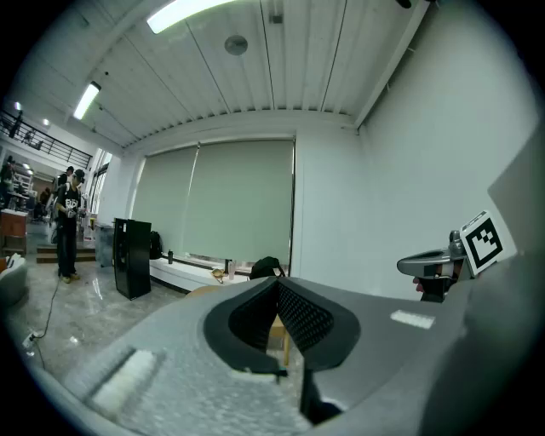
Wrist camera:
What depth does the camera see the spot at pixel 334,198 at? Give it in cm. Somewhere near 151.9 cm.
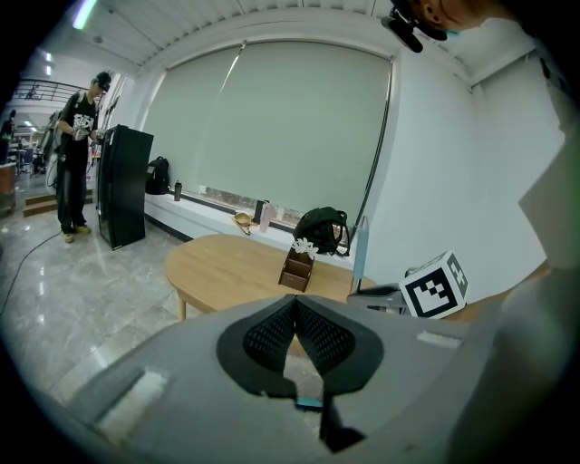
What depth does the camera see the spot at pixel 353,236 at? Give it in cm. Somewhere near 118.7 cm.
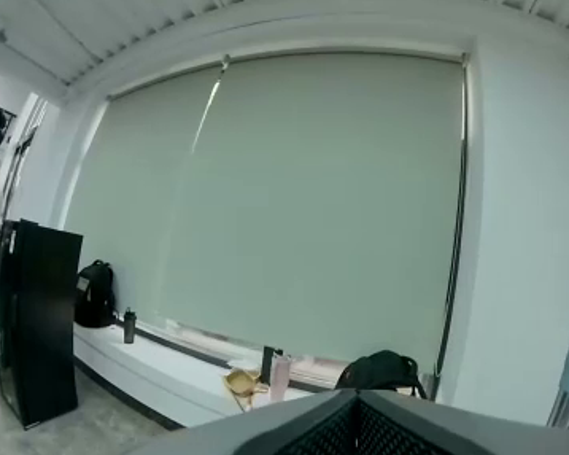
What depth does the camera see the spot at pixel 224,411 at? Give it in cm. Somewhere near 98.7 cm.
